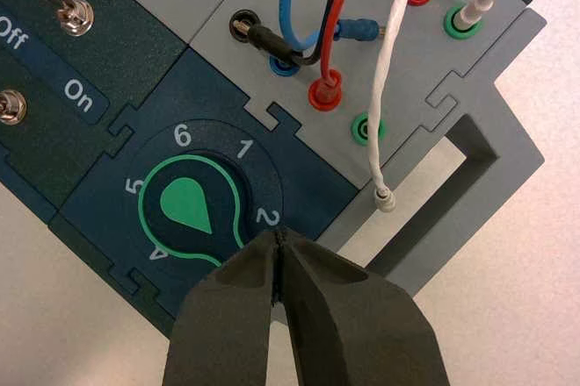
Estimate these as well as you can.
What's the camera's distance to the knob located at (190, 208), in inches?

5.9 inches

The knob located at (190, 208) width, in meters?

0.042 meters

